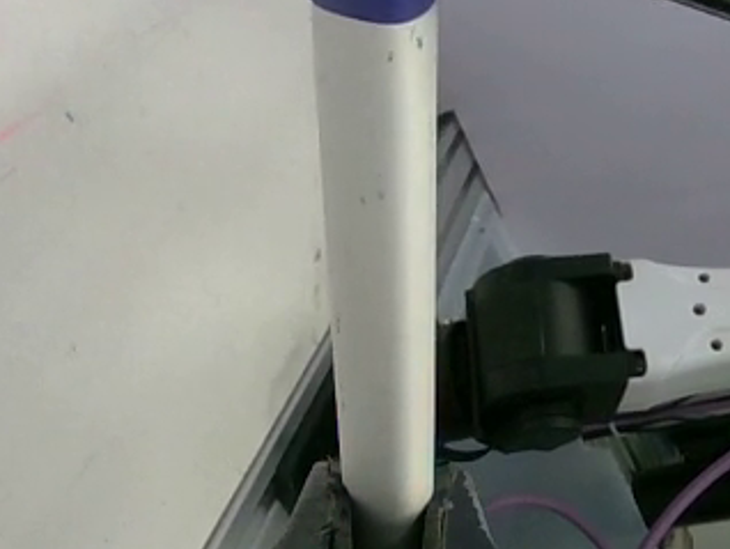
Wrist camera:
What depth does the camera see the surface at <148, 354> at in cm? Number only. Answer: 37.6
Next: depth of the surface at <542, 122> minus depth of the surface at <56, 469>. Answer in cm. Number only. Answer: 38.2
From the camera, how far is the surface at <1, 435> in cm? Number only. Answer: 30.8
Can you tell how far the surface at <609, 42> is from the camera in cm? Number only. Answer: 65.3
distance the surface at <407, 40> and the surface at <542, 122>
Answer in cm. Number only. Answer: 63.7
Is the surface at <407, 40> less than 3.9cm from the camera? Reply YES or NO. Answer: NO
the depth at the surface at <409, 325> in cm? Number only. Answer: 10.6
